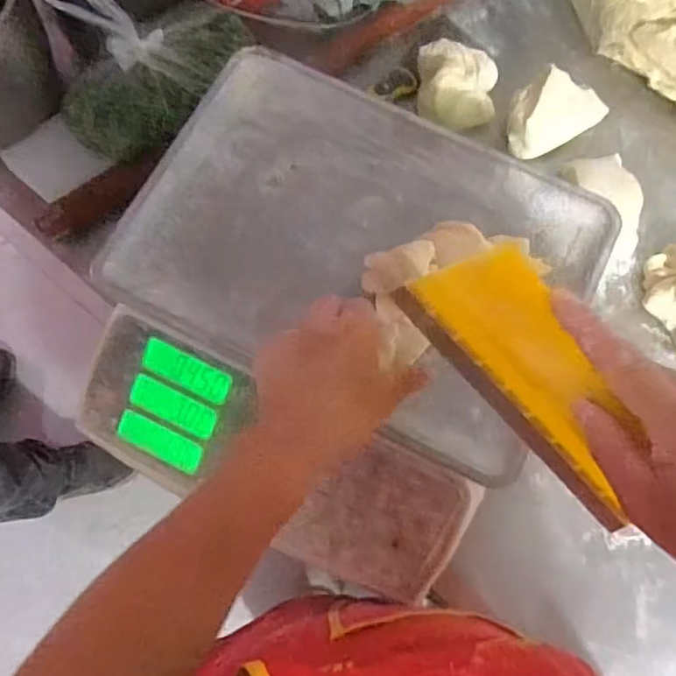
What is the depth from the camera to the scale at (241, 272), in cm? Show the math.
Edge pixels: (94, 258), (528, 450)
Real size across the view ≈ 38.5 cm
Size in pixels = √((528 - 94)² + (450 - 258)²) = 475 px
Focal length ≈ 630 px
Depth = focal length × real size / size in pixels = 630 × 38.5 / 475 = 51.1 cm
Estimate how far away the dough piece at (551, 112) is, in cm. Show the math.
Edge pixels: (510, 153), (591, 88)
Real size across the view ≈ 10.1 cm
Size in pixels = √((591 - 510)² + (153 - 88)²) = 104 px
Depth = focal length × real size / size in pixels = 630 × 10.1 / 104 = 61.2 cm
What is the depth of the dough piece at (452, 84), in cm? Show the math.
Edge pixels: (456, 41), (456, 131)
Real size across the view ≈ 8.8 cm
Size in pixels = 131 - 41 = 90 px
Depth = focal length × real size / size in pixels = 630 × 8.8 / 90 = 61.6 cm
